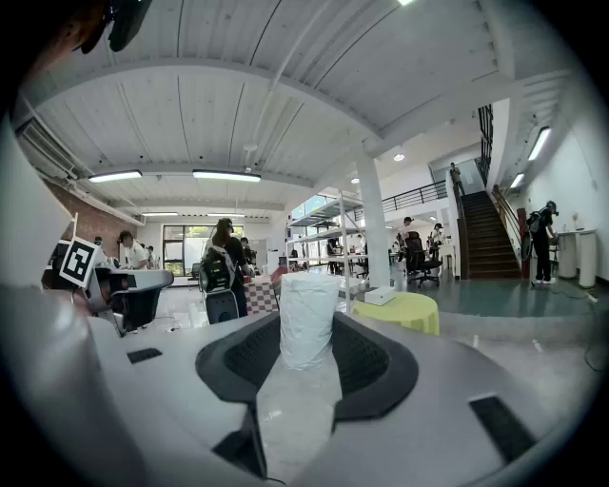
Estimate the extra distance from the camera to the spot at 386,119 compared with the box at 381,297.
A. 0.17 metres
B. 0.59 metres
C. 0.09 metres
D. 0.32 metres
B

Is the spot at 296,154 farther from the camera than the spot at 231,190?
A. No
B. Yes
A

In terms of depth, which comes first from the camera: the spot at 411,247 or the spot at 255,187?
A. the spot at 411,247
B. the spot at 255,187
A

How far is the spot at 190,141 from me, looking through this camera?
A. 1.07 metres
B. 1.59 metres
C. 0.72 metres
B

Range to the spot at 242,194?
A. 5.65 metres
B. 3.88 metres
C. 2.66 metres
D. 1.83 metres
B

